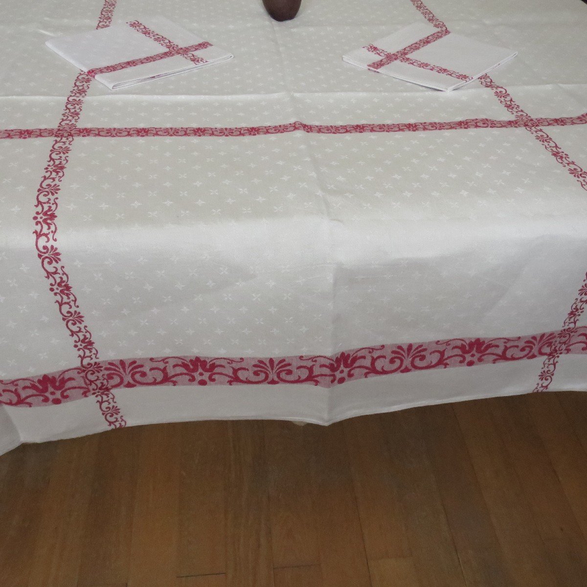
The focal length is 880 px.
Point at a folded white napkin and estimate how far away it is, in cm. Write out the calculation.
Pixel: (138, 52)
Edges: (48, 46), (229, 53)
Apparent size = sqrt((229 - 48)^2 + (53 - 46)^2) = 181 px
Physical size ≈ 28.0 cm
Depth = focal length * physical size / apparent size = 880 * 28.0 / 181 = 136.1 cm
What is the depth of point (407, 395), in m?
1.244
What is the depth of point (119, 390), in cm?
118.7
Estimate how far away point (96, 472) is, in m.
1.441
